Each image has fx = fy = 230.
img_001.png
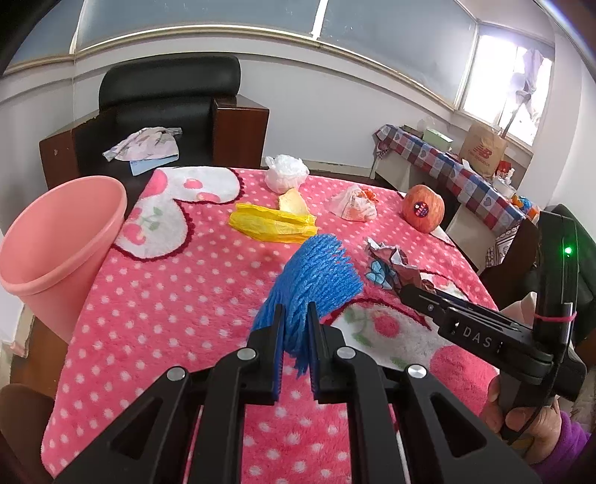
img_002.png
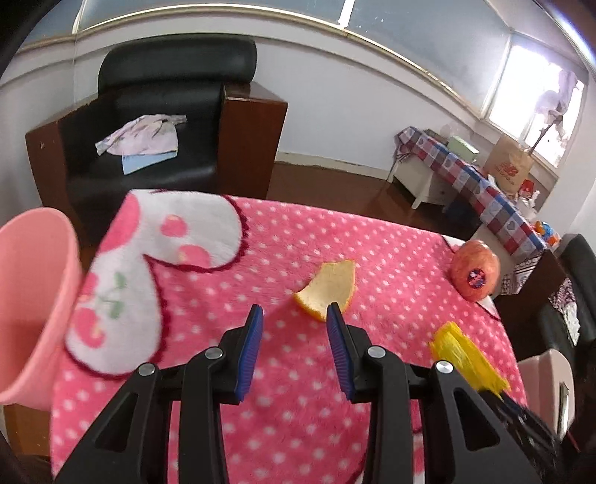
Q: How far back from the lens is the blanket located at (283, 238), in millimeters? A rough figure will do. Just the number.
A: 242
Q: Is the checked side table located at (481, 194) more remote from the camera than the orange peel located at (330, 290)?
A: Yes.
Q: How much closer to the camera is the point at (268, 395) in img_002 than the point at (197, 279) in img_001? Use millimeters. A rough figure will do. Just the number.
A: 64
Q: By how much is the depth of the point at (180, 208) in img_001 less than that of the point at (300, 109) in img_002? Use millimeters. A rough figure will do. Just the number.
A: 956
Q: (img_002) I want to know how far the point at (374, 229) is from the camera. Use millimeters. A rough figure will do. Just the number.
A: 285
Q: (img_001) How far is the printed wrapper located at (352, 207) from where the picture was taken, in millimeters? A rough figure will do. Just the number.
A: 306
